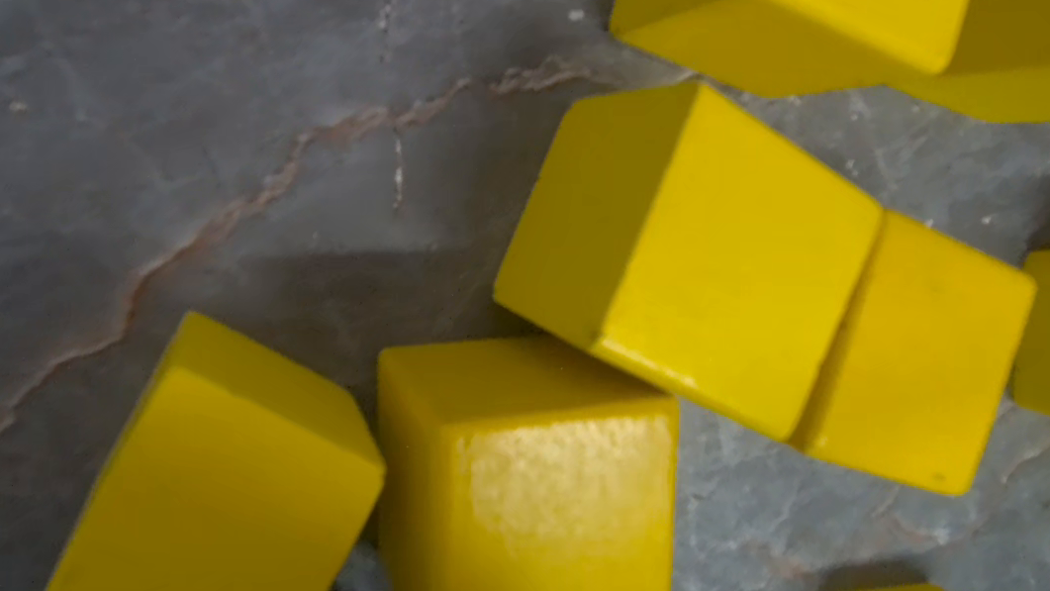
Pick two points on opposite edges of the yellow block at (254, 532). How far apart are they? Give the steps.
Physical span ≈ 2.5 cm
Edges: (110, 457), (335, 575)
Apparent span = sqrt((335 - 110)^2 + (575 - 457)^2) = 254 px
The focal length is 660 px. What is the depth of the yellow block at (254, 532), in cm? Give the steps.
Depth = focal length * physical span / apparent span = 660 * 2.5 / 254 = 6.5 cm
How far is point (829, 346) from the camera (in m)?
0.082
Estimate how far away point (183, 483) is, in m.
0.062
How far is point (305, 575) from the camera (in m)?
0.067
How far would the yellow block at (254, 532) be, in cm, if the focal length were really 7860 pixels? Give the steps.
Depth = focal length * physical span / apparent span = 7860 * 2.5 / 254 = 77.4 cm
